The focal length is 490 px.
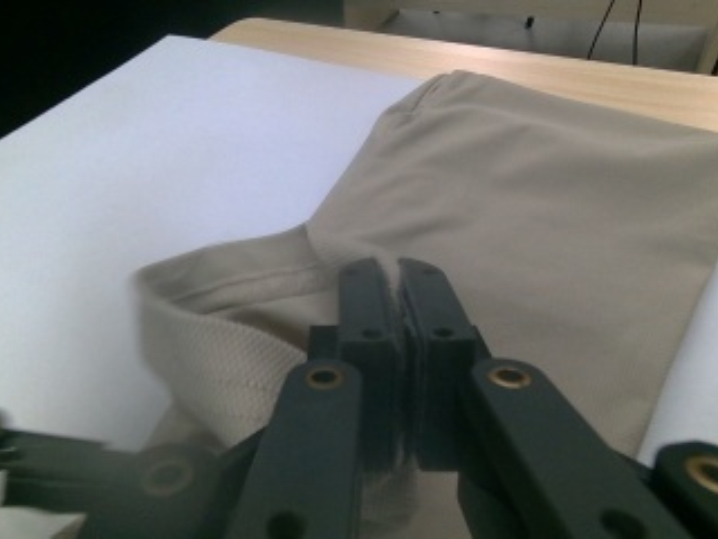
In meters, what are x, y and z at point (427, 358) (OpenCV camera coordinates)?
(0.011, 0.014, 0.078)

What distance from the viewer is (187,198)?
300mm

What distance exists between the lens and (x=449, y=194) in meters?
0.258

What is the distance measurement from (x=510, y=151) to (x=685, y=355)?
0.440ft

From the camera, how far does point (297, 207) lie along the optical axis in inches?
10.99

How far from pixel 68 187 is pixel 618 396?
0.345 metres

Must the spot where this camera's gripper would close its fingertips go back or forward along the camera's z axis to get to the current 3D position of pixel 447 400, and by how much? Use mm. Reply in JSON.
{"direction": "back", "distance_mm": 34}

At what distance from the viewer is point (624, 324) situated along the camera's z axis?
0.199 m

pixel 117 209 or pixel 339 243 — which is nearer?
pixel 339 243

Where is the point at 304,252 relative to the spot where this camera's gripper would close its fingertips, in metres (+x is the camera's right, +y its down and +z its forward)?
(-0.032, -0.017, 0.124)

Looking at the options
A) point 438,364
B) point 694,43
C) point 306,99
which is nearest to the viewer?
point 438,364

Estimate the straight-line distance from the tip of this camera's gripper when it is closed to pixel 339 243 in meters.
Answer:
0.126

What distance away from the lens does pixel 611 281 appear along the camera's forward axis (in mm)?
212

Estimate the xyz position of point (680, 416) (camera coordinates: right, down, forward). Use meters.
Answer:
(0.112, 0.051, 0.173)

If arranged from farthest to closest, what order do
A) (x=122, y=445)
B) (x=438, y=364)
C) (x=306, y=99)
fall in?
1. (x=306, y=99)
2. (x=122, y=445)
3. (x=438, y=364)

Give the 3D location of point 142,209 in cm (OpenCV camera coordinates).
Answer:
(-13.5, -3.7, 29.9)

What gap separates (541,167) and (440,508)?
0.179m

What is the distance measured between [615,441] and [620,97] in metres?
0.267

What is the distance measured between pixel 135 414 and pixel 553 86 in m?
0.351

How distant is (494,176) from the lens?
0.863 ft

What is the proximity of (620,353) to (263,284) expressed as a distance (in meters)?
0.151

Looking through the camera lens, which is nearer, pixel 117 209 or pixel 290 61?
pixel 117 209

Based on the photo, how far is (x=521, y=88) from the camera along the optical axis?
1.015ft

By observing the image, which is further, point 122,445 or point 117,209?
point 117,209

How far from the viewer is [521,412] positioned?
6.2cm

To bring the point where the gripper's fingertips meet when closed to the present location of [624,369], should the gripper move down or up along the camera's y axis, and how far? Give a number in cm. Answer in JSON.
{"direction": "down", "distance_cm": 2.9}

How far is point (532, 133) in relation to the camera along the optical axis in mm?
274
